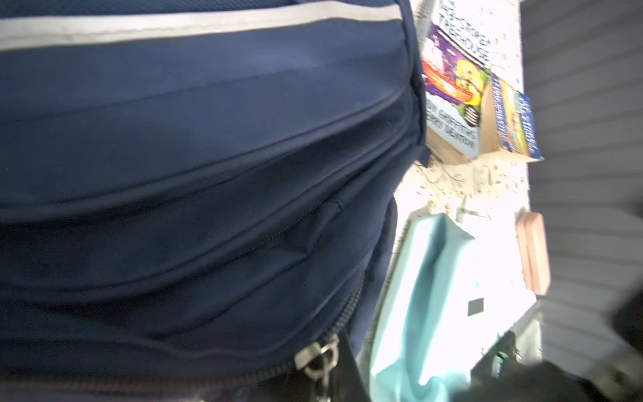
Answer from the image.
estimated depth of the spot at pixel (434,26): 28.8 cm
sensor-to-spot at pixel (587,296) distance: 52.2 cm
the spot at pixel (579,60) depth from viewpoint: 50.0 cm
